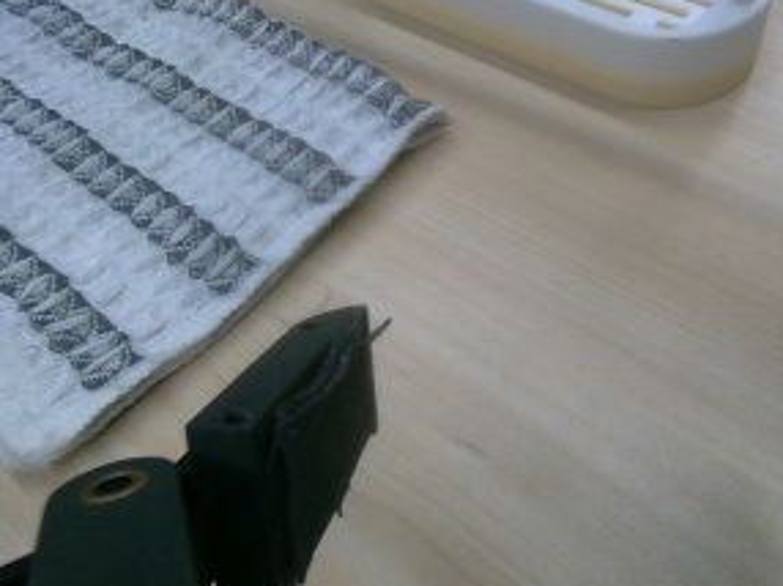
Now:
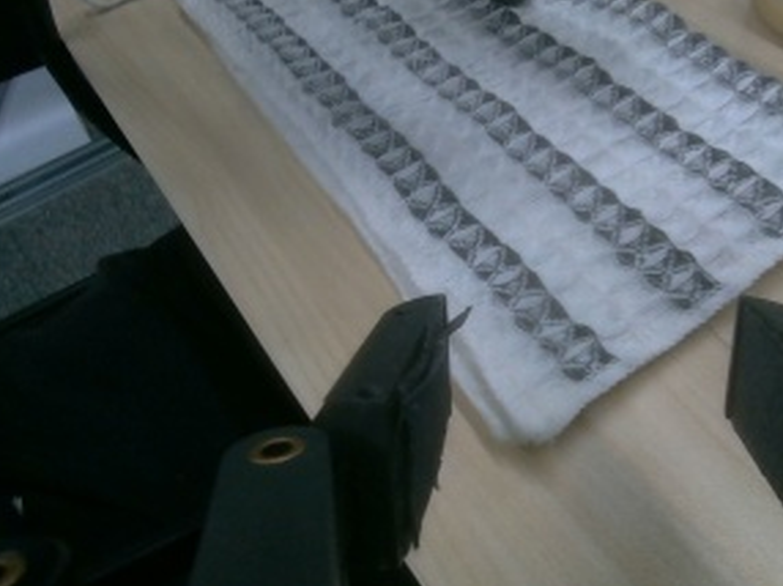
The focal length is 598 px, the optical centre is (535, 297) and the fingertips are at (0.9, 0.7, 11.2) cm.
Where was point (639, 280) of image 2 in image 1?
[183, 276]
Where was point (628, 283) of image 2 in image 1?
[173, 281]
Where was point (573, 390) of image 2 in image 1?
[89, 400]
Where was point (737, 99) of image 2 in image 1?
[310, 78]
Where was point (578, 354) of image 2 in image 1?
[104, 362]
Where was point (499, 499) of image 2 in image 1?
[1, 510]
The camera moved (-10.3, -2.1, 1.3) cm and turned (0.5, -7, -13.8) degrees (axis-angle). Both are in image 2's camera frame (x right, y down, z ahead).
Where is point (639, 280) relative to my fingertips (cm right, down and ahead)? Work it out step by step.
In image 1: (183, 276)
Lens distortion: small
Without the rotation = (183, 276) rotated by (-0.5, 7, 13.8) degrees = (288, 212)
Shift in x = 288 - 639 = -351 px
Pixels from centre = 288 - 535 = -247 px
Depth = (focal length · move right - pixels from centre · move ahead) / shift = (598 · (-10.3) - (-247) · 1.3) / (-351) = (-6159.4 - (-321.1)) / (-351) = -5838.3 / (-351) = 16.6 cm
Right of the camera = (x - centre x) · depth / focal length = (639 - 535) · 16.6 / 598 = 2.9 cm
Down from the camera = (y - centre y) · depth / focal length = (280 - 297) · 16.6 / 598 = -0.5 cm
Offset = (right, down, depth) - fingertips = (2.9, -0.5, 16.6) - (0.9, 0.7, 11.2) = (2.0, -1.2, 5.4) cm
Would closing now pinch that exact spot? no
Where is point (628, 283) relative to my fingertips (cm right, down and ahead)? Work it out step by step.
In image 1: (173, 281)
Lens distortion: small
Without the rotation = (173, 281) rotated by (-0.5, 7, 13.8) degrees = (278, 215)
Shift in x = 278 - 628 = -350 px
Pixels from centre = 278 - 535 = -257 px
Depth = (focal length · move right - pixels from centre · move ahead) / shift = (598 · (-10.3) - (-257) · 1.3) / (-350) = (-6159.4 - (-334.1)) / (-350) = -5825.3 / (-350) = 16.6 cm
Right of the camera = (x - centre x) · depth / focal length = (628 - 535) · 16.6 / 598 = 2.6 cm
Down from the camera = (y - centre y) · depth / focal length = (283 - 297) · 16.6 / 598 = -0.4 cm
Offset = (right, down, depth) - fingertips = (2.6, -0.4, 16.6) - (0.9, 0.7, 11.2) = (1.7, -1.1, 5.4) cm
Would closing now pinch that exact spot? no
